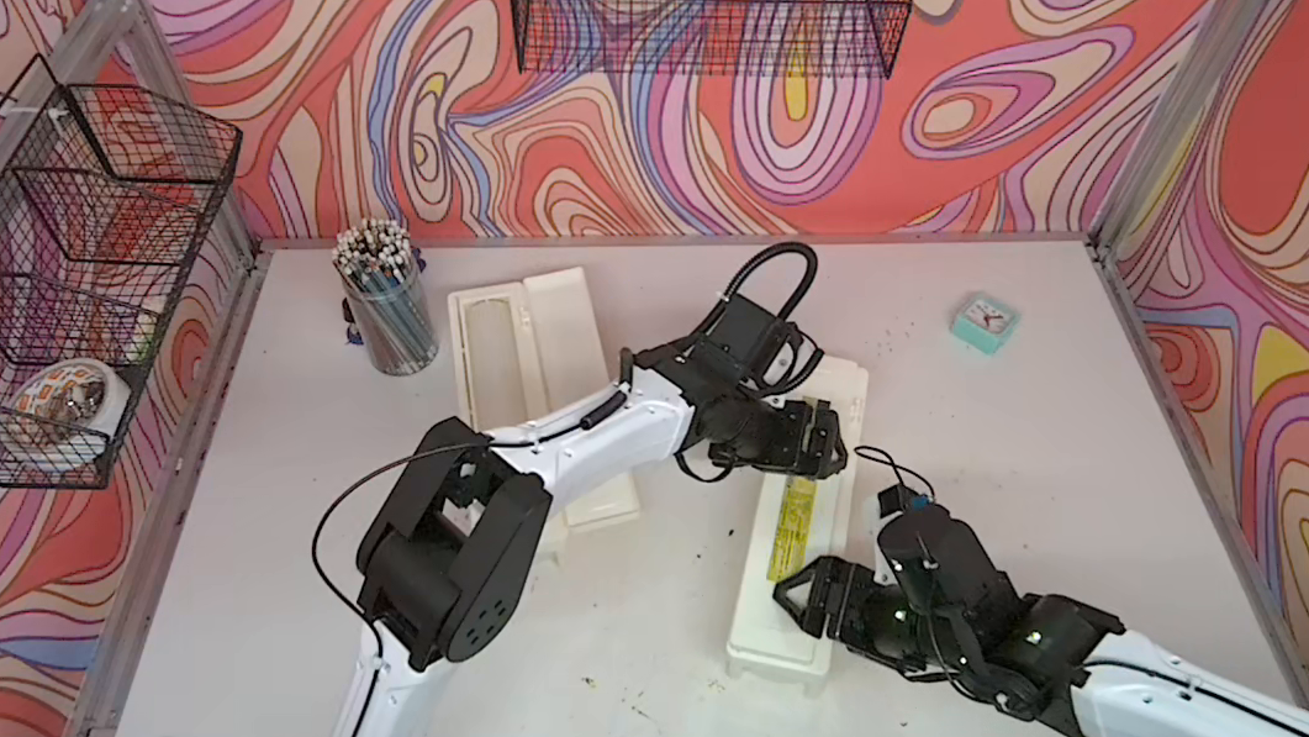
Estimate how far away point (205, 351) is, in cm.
116.0
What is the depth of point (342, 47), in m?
1.042
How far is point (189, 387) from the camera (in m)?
1.127
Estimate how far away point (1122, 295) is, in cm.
122.4
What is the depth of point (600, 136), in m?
1.140
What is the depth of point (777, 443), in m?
0.841
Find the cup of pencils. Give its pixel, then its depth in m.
(378, 264), 0.955 m
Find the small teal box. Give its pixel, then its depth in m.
(985, 324), 1.112 m
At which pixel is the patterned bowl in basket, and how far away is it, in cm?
(70, 408), 71.9 cm
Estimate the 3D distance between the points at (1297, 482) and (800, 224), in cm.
62.9
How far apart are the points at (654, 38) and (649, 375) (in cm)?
51.2
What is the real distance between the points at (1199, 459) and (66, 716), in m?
1.256
